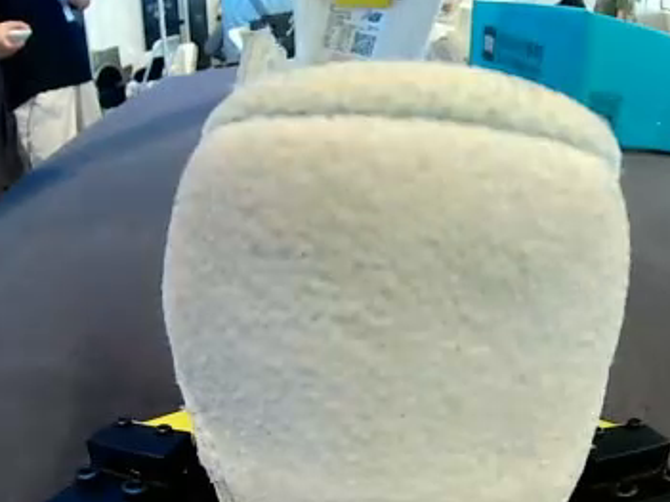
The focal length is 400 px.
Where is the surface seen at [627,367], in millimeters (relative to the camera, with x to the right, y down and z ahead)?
(125, 51, 135)

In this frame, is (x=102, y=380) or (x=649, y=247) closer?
(x=102, y=380)

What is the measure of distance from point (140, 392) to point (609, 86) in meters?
0.440

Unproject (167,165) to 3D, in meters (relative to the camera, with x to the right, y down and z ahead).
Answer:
(-0.162, -0.081, 0.355)

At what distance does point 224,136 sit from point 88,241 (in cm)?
25.9

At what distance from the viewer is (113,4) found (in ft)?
10.103

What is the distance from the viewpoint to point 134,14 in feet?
11.697

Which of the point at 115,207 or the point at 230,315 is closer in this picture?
the point at 230,315

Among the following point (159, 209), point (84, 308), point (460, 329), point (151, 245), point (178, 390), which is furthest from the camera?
point (159, 209)

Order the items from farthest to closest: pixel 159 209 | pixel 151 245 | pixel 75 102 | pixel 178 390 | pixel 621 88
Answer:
pixel 75 102, pixel 621 88, pixel 159 209, pixel 151 245, pixel 178 390

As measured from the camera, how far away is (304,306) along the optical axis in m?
0.050

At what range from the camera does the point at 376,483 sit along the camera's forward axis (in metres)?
0.050

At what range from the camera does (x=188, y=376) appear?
58mm

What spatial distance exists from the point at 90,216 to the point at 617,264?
0.340m

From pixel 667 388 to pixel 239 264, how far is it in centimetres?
17.7

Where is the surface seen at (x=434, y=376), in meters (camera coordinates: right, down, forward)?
(0.012, 0.016, 0.048)

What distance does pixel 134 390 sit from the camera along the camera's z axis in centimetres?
14.9

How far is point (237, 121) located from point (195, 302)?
26 mm

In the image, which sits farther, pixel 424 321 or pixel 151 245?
pixel 151 245

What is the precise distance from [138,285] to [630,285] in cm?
27.4

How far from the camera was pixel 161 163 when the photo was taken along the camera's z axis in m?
0.359

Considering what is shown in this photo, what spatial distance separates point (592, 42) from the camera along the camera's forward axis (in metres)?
0.280

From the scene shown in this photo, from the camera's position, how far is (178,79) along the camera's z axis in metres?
0.786
